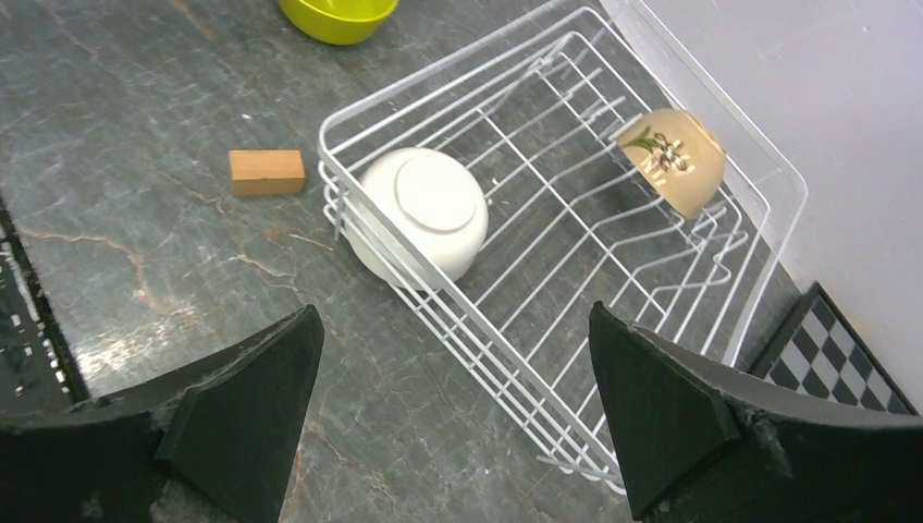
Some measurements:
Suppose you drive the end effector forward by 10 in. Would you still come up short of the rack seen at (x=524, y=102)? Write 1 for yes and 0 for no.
1
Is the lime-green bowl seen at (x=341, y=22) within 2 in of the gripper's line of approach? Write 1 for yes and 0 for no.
0
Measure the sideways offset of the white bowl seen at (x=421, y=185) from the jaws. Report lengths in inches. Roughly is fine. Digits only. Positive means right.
-1
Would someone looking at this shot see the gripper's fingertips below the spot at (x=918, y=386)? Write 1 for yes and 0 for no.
0
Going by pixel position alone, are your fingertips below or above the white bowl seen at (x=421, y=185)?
below
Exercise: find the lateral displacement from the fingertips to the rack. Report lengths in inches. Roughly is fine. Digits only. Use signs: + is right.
3
